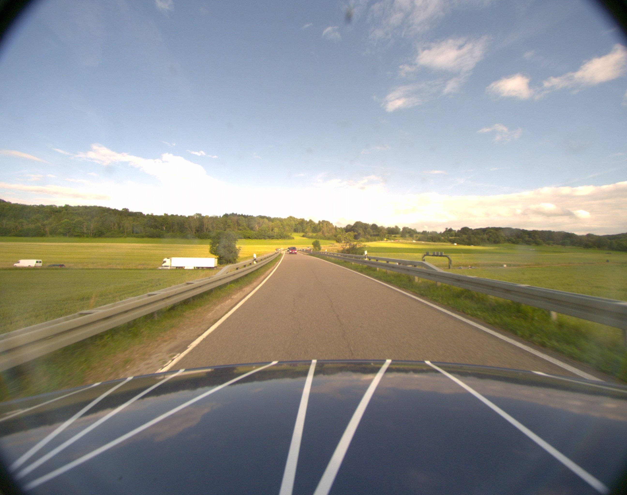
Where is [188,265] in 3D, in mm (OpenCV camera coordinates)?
(-41549, 5221, 72327)

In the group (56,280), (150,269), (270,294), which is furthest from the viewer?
(150,269)

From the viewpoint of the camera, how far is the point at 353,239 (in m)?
52.9

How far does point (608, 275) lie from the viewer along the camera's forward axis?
45.1 metres

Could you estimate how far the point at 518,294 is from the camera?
2961 centimetres

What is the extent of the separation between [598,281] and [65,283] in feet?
309

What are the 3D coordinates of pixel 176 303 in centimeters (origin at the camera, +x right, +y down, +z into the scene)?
(-304, 117, 484)

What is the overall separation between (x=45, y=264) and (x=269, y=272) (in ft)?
325

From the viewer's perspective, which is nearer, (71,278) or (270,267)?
(270,267)

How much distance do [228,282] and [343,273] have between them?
7924 mm

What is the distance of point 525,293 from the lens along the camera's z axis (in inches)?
1190

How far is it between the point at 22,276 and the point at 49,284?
1568cm

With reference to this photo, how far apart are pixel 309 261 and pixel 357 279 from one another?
14461mm

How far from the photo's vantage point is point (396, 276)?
9247 millimetres

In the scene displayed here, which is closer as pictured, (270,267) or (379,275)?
(379,275)

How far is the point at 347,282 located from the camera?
1031 centimetres

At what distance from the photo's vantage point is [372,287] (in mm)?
8838

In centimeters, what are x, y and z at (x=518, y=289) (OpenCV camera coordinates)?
(3101, 608, 3357)

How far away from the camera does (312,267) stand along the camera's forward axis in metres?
17.4

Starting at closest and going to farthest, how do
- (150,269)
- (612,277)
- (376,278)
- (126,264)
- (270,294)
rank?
1. (270,294)
2. (376,278)
3. (612,277)
4. (150,269)
5. (126,264)

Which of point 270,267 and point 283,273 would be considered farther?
point 270,267

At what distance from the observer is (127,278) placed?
4575 centimetres

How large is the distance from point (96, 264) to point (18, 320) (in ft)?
246
